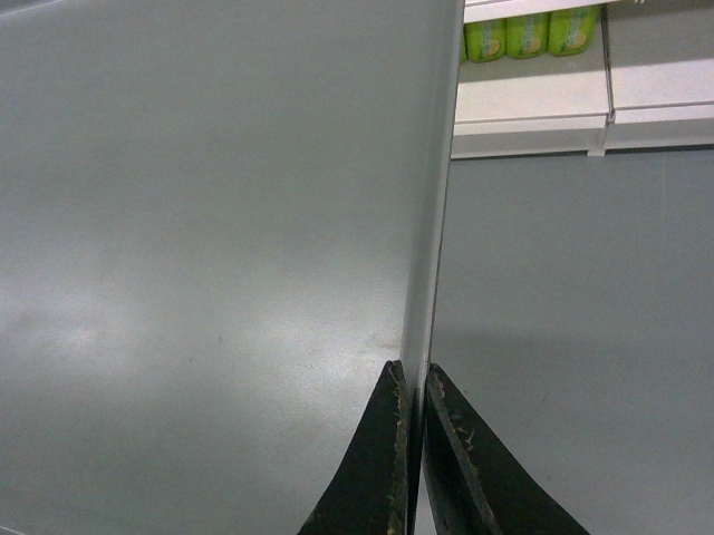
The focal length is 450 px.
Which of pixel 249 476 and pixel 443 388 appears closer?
pixel 443 388

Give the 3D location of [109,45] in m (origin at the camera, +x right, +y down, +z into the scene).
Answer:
(-0.109, -0.099, 0.191)

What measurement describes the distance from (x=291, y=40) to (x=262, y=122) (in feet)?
0.11

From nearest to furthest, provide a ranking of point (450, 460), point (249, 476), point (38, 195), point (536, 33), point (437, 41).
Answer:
point (450, 460) < point (249, 476) < point (437, 41) < point (38, 195) < point (536, 33)

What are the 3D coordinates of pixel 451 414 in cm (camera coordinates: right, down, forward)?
(1.5, 2.5, 7.9)

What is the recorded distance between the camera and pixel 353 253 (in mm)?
120

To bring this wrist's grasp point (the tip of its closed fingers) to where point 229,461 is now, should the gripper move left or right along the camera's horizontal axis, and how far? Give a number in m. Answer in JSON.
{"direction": "left", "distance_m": 0.043}

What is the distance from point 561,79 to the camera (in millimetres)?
1053

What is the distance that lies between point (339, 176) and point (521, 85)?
3.674 feet

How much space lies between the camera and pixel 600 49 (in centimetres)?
105.6

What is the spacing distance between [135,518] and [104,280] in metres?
0.07

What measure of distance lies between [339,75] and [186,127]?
0.191ft

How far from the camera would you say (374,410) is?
0.260ft

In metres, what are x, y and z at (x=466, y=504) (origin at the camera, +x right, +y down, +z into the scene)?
(0.015, 0.034, 0.065)

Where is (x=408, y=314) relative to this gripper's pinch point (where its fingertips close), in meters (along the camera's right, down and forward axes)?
(0.001, -0.013, 0.004)

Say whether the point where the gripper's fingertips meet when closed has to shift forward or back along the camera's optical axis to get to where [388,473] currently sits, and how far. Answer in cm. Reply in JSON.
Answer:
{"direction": "back", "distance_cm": 3.5}

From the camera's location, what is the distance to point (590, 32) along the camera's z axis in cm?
102.8

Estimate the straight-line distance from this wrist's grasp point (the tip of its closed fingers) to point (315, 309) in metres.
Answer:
0.03

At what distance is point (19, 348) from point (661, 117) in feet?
3.78

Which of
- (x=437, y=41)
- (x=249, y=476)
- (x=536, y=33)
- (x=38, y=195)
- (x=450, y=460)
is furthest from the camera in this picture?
(x=536, y=33)

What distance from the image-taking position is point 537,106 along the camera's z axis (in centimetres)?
103.8

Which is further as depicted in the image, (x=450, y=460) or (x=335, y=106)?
(x=335, y=106)

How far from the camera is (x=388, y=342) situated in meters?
0.11

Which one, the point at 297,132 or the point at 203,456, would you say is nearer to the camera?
the point at 203,456

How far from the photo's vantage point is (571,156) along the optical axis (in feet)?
3.69

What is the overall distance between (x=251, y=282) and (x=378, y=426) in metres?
0.07

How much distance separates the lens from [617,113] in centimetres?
96.8
